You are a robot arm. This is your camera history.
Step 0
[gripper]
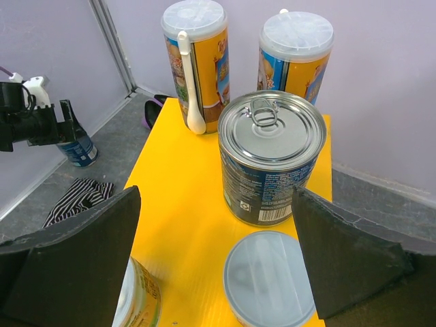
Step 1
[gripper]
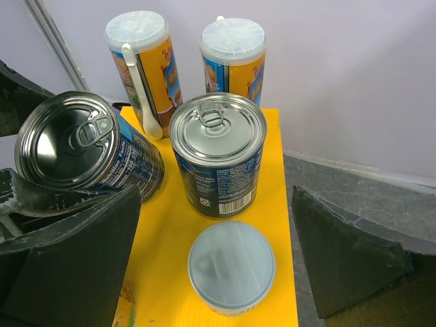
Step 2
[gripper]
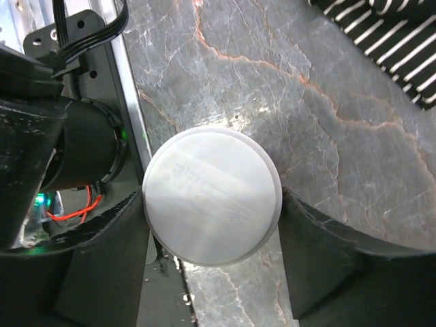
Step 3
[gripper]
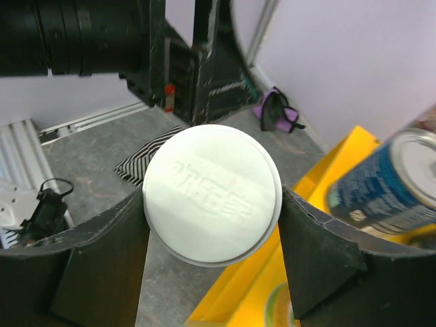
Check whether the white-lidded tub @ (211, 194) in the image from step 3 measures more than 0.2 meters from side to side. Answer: nope
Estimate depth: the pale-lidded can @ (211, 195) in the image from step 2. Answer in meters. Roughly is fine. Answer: Around 0.12 meters.
